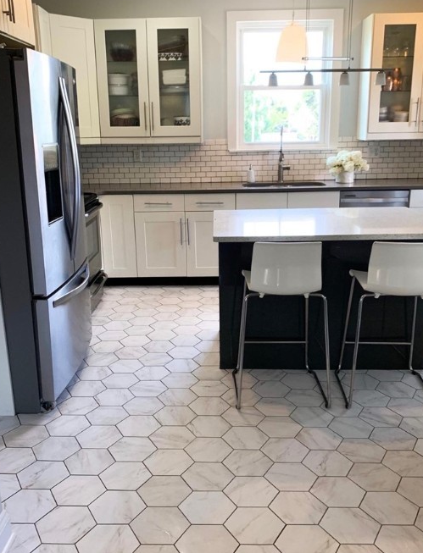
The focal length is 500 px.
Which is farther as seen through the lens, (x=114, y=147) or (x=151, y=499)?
(x=114, y=147)

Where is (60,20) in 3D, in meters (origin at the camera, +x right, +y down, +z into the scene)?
(-1.24, -2.10, 4.08)

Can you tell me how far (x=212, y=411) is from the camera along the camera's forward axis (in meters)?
2.61

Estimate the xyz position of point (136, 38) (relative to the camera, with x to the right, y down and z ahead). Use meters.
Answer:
(-0.65, -2.05, 4.28)

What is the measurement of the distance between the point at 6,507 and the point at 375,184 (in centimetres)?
380

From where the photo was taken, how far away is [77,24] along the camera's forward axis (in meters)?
4.16

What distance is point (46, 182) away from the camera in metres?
2.41

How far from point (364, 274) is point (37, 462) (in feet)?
6.04

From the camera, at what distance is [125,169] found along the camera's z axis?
486cm

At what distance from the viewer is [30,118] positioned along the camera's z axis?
2248 mm

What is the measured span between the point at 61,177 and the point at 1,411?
125 centimetres

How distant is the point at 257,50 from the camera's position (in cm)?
467

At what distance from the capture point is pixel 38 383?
258 cm

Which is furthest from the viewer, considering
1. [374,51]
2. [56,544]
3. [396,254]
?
[374,51]

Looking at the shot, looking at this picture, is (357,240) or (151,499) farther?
(357,240)

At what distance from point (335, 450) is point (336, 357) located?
82cm

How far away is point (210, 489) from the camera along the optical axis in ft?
6.70

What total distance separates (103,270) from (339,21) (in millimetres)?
3091

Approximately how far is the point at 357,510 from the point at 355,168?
3.20 metres

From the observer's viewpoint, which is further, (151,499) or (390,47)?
(390,47)

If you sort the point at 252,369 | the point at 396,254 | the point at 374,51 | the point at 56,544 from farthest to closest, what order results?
1. the point at 374,51
2. the point at 252,369
3. the point at 396,254
4. the point at 56,544

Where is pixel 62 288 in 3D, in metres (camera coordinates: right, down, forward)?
(-0.80, 0.06, 2.67)

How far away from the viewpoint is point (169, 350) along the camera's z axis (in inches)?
132
